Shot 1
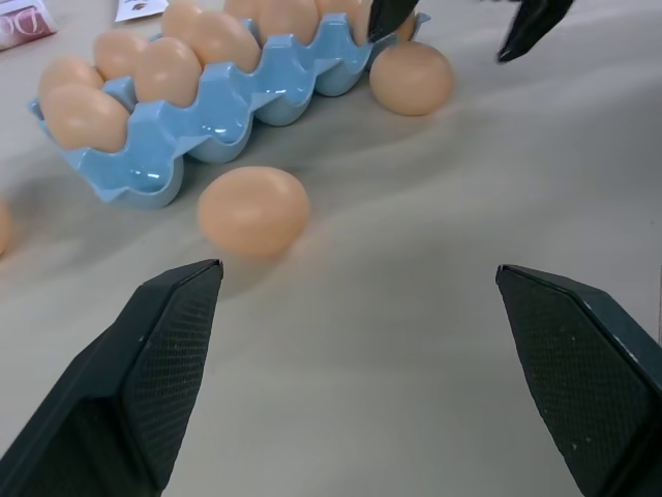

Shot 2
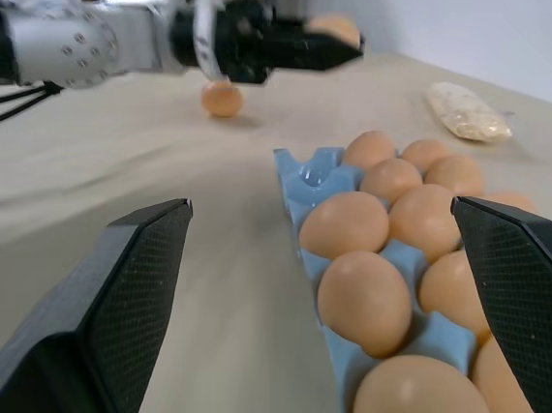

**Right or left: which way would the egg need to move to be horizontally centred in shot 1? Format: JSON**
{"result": "right"}

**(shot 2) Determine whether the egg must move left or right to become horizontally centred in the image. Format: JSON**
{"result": "left"}

